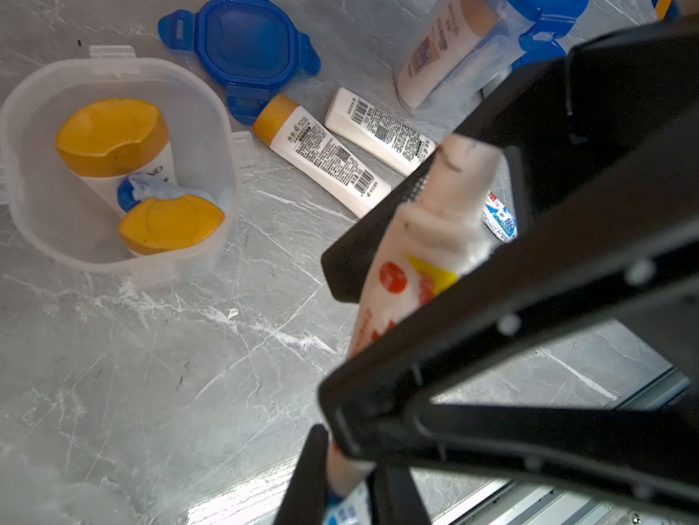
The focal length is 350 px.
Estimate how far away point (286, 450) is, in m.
0.259
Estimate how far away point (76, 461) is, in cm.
21.8
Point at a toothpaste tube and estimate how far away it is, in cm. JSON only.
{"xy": [406, 271], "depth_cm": 7.3}
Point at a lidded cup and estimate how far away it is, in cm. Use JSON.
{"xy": [444, 41], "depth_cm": 27.8}
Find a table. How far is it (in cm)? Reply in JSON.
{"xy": [50, 398], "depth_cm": 21.8}
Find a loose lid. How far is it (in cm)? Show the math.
Position in the image: (241, 41)
Edge pixels: (206, 3), (278, 92)
Size in pixels = sqrt((278 - 206)^2 + (92 - 3)^2) = 114 px
Actual size: about 8.9 cm
Distance = focal length * actual size / size in pixels = 350 * 8.9 / 114 = 27.3 cm
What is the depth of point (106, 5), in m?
0.269
